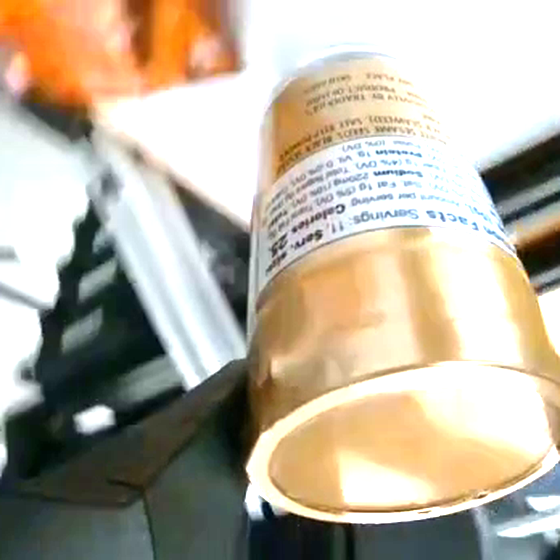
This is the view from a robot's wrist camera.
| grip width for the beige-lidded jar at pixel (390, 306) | 6 cm |
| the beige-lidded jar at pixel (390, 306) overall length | 11 cm |
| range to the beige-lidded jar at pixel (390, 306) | 9 cm |
